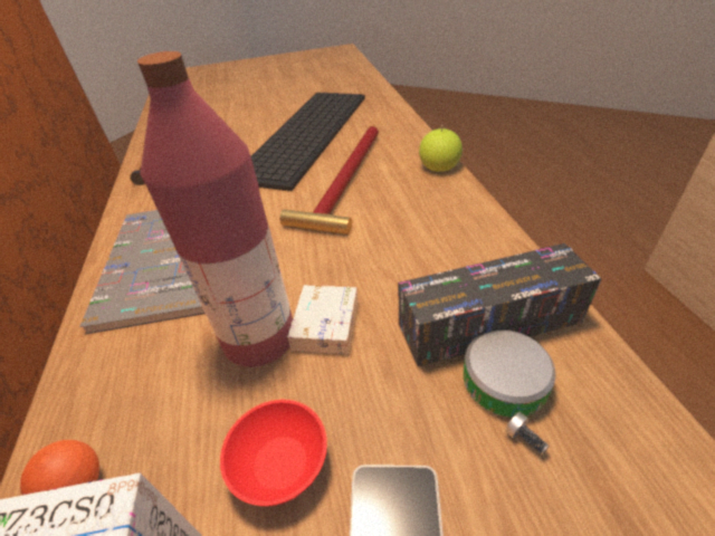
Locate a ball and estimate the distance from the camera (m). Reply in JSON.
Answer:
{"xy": [59, 467], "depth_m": 0.348}

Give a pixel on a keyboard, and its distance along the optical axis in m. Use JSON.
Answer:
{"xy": [303, 140], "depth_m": 0.858}

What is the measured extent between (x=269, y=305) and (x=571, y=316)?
13.03 inches

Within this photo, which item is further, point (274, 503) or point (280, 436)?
point (280, 436)

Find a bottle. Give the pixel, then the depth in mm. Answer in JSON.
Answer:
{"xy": [213, 214], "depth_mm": 339}

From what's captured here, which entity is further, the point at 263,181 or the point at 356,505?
the point at 263,181

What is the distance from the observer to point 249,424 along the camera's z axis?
1.300 ft

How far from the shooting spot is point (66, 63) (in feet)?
4.125

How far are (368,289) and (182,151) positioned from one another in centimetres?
30.1

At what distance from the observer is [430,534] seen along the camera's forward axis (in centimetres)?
33.3

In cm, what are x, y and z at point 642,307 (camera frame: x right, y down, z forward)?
(94.5, 13.1, 139.7)

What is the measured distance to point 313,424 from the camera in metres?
0.392

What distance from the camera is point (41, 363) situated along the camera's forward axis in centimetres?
85.7

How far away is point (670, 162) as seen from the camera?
80.71 inches

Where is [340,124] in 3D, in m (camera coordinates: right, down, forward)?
(-0.037, -0.310, 0.912)

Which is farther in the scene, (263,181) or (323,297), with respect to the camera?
(263,181)

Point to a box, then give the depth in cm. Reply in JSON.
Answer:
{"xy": [494, 300], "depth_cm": 42.6}

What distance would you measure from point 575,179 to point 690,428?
73.10 inches

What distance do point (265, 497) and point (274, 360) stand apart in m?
0.150

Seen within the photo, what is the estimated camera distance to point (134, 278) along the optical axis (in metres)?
0.577

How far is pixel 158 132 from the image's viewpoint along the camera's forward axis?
0.310m
